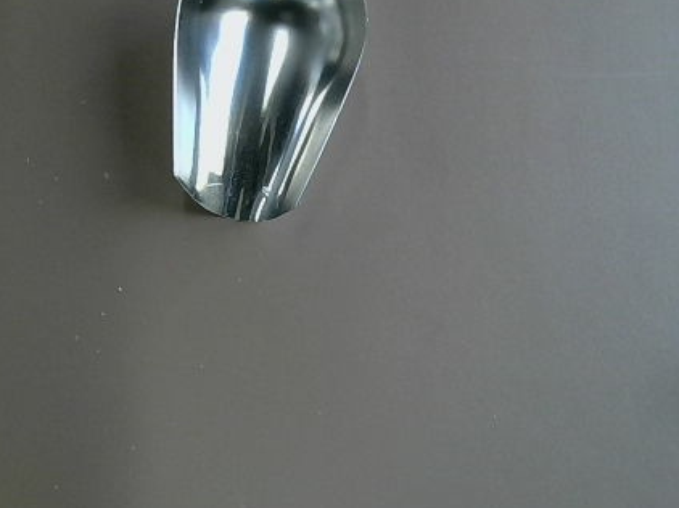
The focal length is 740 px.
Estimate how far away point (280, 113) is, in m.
0.397
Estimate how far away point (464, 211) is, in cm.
41.7
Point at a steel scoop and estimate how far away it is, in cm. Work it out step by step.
Location: (272, 12)
Edge pixels: (174, 60), (359, 60)
Apparent size = 359 - 174 = 185 px
Real size ≈ 9.5 cm
Depth = focal length × real size / apparent size = 740 × 9.5 / 185 = 38.0 cm
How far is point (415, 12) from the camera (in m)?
0.421
